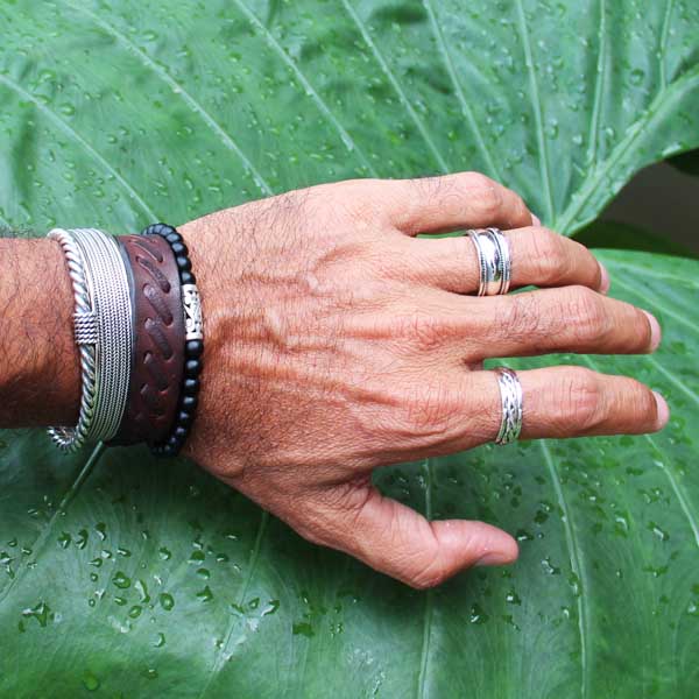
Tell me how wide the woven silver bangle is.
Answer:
1.8cm.
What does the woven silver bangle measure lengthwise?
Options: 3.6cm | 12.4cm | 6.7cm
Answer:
6.7cm
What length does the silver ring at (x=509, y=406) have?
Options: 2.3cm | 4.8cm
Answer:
2.3cm
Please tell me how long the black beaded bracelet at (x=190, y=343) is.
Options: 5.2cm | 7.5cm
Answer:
7.5cm
